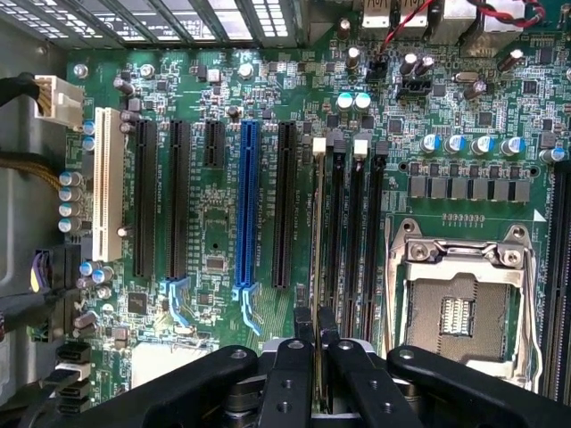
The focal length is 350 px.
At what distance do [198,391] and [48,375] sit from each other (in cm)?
18.1

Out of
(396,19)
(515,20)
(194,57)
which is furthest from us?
(194,57)

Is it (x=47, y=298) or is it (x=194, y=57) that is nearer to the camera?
(x=47, y=298)

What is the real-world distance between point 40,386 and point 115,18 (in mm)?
214

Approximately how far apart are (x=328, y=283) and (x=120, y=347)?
13.2 centimetres

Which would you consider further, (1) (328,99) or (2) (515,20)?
(1) (328,99)

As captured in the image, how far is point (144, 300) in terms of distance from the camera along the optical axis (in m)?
0.209

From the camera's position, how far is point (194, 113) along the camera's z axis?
0.200 m

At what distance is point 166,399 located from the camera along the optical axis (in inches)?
3.15

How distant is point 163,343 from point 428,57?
21.4 centimetres

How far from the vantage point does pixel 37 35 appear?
188 millimetres

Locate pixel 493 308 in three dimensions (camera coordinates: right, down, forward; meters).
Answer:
(0.110, 0.048, 0.183)

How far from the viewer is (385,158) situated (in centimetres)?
17.6

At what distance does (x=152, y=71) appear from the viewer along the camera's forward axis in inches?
7.93

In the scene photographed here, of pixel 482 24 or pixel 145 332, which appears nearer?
pixel 482 24

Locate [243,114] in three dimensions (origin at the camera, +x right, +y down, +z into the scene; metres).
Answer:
(-0.023, -0.058, 0.197)

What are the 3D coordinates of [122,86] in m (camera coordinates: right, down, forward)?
(-0.091, -0.073, 0.195)

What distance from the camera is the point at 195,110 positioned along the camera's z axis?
200 millimetres

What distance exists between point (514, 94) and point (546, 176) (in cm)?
4.6

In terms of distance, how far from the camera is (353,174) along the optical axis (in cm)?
18.7

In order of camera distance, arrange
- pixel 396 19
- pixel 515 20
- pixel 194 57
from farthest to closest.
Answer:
1. pixel 194 57
2. pixel 396 19
3. pixel 515 20

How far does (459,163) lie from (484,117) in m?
0.027

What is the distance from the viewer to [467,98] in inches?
7.19
